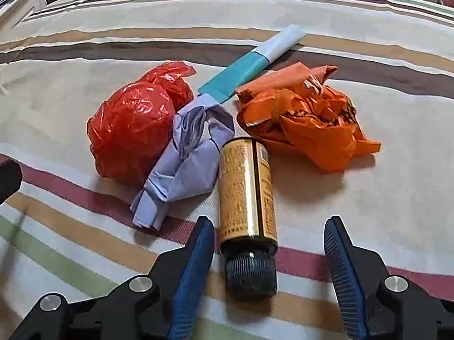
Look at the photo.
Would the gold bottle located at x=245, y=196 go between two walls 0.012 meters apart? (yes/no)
no
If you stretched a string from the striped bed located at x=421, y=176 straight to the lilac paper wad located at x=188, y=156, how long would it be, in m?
My estimate is 0.120 meters.
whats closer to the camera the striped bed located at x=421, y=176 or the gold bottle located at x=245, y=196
The gold bottle is the nearer one.
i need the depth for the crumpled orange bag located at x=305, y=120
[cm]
The crumpled orange bag located at x=305, y=120 sits about 13.8 centimeters away.
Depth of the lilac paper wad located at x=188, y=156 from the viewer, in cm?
Close to 14.0 centimeters.
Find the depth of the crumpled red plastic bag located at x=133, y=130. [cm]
Looks like 13.3 centimeters.
